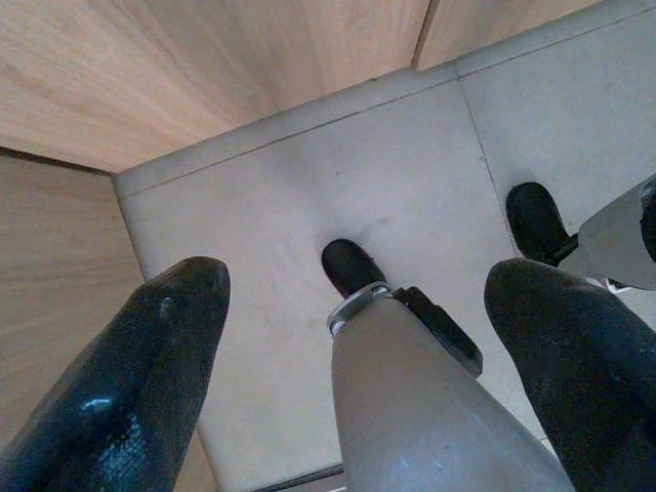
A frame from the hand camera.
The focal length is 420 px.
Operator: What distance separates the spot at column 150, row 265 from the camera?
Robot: Estimated at 26.1 in.
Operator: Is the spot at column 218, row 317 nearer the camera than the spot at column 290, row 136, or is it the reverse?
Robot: That's the spot at column 218, row 317.
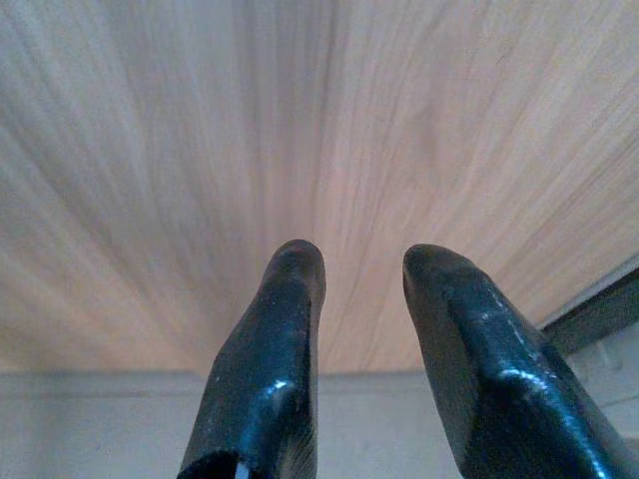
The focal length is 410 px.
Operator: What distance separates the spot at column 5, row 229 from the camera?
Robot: Estimated at 12.5 in.
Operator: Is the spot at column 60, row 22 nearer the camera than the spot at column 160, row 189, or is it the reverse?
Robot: That's the spot at column 60, row 22.
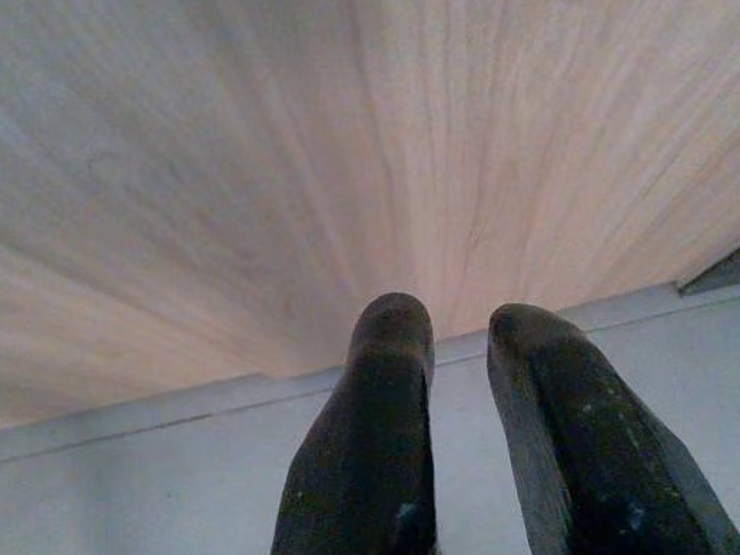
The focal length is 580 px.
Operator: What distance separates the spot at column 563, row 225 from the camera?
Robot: Estimated at 14.9 in.
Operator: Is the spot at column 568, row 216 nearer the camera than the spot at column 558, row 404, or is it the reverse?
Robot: That's the spot at column 558, row 404.
